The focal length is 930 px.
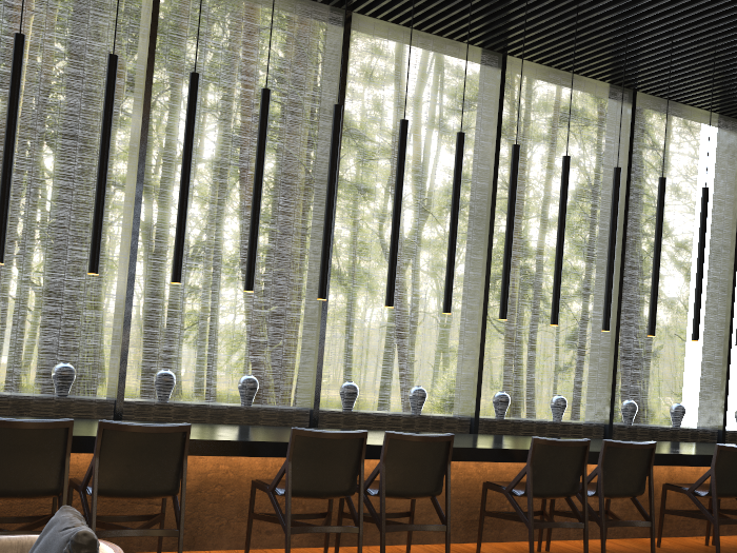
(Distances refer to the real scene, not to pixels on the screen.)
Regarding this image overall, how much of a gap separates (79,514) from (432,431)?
5.11m

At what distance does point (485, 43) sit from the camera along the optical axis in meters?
7.97

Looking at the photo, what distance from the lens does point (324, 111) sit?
7635mm

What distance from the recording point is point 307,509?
230 inches

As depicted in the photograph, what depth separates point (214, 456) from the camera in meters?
5.59

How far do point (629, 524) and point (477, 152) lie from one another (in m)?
3.46

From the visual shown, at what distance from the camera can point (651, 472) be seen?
616 cm

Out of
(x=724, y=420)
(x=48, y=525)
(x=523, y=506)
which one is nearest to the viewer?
(x=48, y=525)

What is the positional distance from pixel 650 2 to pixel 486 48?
62.6 inches

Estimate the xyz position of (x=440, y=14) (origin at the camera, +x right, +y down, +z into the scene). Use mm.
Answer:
(572, -2062, 7461)

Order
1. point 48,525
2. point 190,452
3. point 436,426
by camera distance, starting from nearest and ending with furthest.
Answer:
point 48,525 → point 190,452 → point 436,426

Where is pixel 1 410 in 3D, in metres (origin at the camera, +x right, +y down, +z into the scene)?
(-2.44, 0.89, 6.24)

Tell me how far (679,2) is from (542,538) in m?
3.98

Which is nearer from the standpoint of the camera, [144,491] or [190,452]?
[144,491]

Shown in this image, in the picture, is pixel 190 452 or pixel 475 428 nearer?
pixel 190 452

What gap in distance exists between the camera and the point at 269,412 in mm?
7091

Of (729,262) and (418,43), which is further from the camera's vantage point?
(729,262)

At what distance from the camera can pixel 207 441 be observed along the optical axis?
523 cm

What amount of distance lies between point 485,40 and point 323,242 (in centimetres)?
281

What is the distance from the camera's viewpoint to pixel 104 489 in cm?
459

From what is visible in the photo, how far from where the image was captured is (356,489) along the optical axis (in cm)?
545

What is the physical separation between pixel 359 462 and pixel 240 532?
992mm

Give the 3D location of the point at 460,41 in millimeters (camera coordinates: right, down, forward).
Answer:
(775, -1962, 7911)
